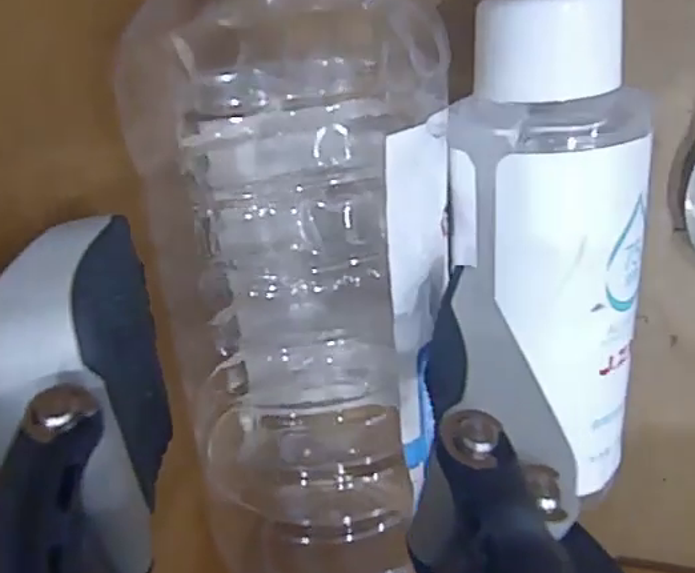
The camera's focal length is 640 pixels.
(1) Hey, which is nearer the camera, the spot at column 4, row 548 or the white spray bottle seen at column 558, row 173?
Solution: the spot at column 4, row 548
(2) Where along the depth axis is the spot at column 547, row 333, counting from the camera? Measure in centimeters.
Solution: 14.3 cm
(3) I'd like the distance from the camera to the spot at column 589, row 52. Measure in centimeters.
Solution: 12.7 cm
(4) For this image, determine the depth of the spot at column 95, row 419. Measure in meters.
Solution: 0.089 m
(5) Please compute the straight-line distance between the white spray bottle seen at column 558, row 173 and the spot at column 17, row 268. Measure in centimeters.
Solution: 10.4 cm
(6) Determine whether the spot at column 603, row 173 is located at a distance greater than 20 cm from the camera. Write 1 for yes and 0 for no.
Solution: 0
